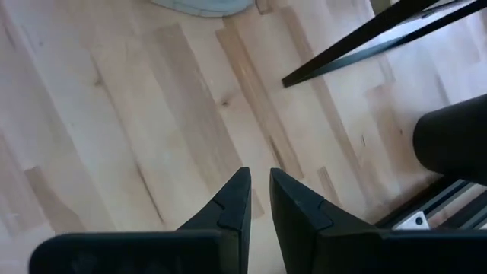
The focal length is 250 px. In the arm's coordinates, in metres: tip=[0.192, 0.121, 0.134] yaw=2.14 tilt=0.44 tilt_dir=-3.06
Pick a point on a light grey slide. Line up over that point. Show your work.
Light grey slide: pixel (202, 11)
Going straight down, the gripper lands at: (221, 157)
Error right in the picture ≈ -0.020 m
Error up in the picture ≈ 0.151 m
Picture right, in the arm's axes = (cos(yaw), sin(yaw)) = (cos(2.14), sin(2.14)) = (-0.539, 0.842)
Picture up, in the arm's axes = (-sin(yaw), cos(yaw)) = (-0.842, -0.539)
Move = error right × picture right + error up × picture up = -0.020 × (-0.539, 0.842) + 0.151 × (-0.842, -0.539) = (-0.116, -0.098) m
Goal = tip + move = (0.192, 0.121) + (-0.116, -0.098) = (0.076, 0.023) m
Distance to move = √((-0.116)² + (-0.098)²) = 0.152 m
Lined up already (within 0.02 m)? 0.152 ≥ 0.02, so no
